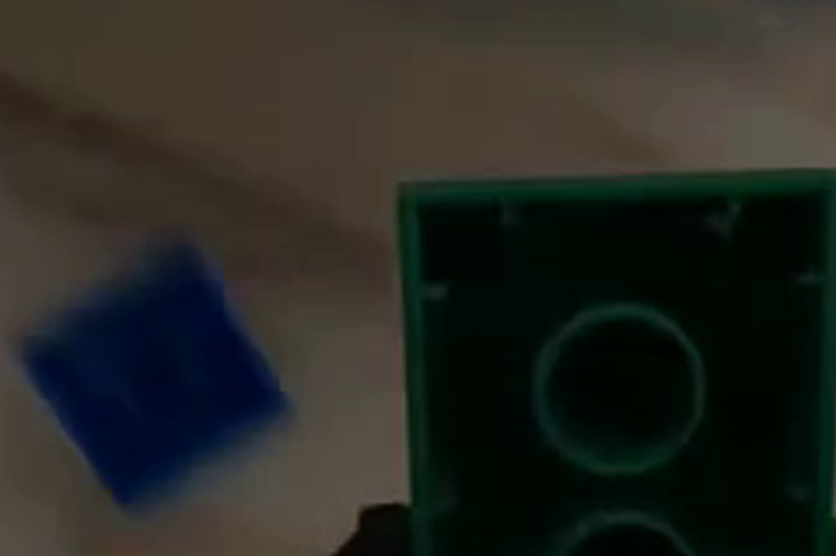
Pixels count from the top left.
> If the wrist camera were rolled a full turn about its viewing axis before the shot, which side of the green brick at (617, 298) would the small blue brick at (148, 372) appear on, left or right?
left
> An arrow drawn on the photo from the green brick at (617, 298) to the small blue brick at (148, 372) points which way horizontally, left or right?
left
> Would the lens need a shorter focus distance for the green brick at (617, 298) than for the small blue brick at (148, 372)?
yes
